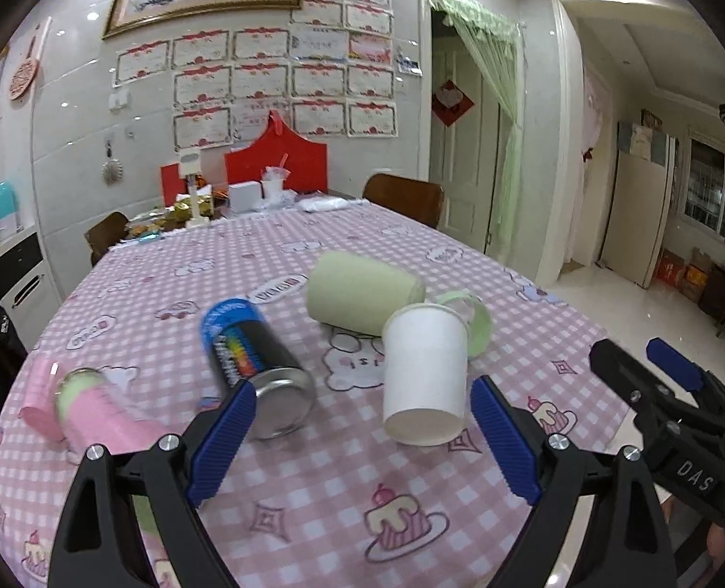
(1) I want to know how far the white paper cup at x=424, y=373 is from the counter at x=312, y=496.
Solution: roughly 108 mm
(2) Depth estimate for the counter at x=312, y=496, please.
Solution: roughly 150 mm
(3) How far away does the white paper cup at x=424, y=373 sit from the point where this was shot?
Solution: roughly 176 mm
